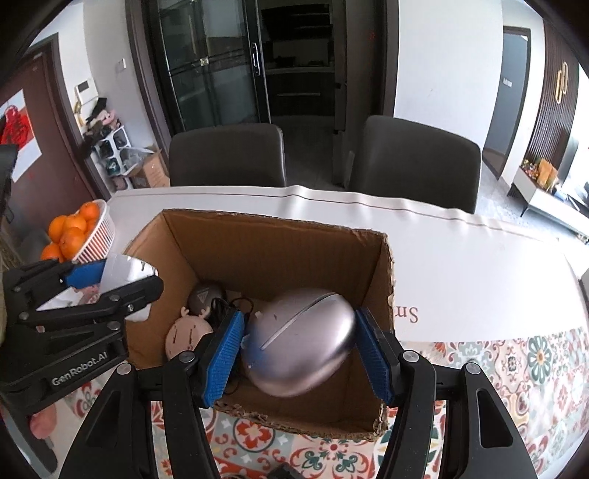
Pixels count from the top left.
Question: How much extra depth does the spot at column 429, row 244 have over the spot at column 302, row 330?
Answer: The spot at column 429, row 244 is farther by 263mm.

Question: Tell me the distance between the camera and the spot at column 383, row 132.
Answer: Close to 519mm.

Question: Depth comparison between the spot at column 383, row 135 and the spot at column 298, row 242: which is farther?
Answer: I think the spot at column 383, row 135.

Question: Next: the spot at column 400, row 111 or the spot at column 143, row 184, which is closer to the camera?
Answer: It's the spot at column 400, row 111.

